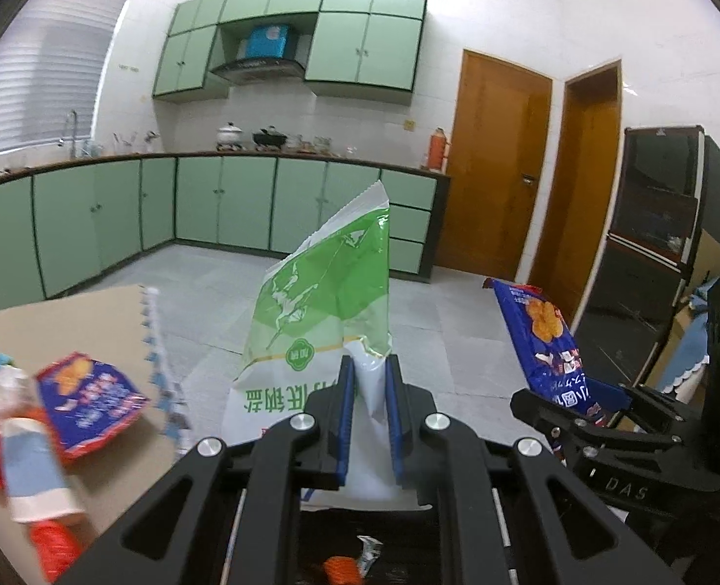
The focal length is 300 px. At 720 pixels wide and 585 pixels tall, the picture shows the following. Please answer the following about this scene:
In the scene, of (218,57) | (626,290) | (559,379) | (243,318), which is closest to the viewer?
(559,379)

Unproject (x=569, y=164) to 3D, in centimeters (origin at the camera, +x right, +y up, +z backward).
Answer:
(186.1, 114.7, -203.1)

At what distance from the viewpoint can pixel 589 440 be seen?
8.6cm

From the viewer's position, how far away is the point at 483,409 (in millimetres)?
995

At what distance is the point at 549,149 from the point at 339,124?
191.7cm

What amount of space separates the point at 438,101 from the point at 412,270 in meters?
1.50

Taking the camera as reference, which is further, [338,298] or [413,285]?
[413,285]

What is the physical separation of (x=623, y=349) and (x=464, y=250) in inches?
73.31

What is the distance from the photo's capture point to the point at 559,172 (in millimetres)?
2100

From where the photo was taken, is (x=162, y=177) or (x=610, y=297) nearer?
(x=610, y=297)

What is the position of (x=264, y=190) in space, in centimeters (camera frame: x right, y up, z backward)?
(-70.0, 74.0, -203.0)

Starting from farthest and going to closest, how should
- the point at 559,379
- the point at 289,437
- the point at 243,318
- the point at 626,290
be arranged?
the point at 243,318 > the point at 626,290 > the point at 559,379 > the point at 289,437

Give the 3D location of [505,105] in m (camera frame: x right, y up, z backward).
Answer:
(1.280, 1.674, -2.072)

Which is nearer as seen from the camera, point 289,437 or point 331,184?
point 289,437

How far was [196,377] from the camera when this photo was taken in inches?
36.78

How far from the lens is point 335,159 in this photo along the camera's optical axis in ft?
6.26

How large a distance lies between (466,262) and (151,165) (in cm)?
280.3

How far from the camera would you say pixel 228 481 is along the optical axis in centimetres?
6.6

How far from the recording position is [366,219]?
16.6cm

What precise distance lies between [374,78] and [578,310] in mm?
2171

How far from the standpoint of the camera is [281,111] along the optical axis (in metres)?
2.29

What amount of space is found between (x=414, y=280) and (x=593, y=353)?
1.37 meters

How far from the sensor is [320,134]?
2344mm
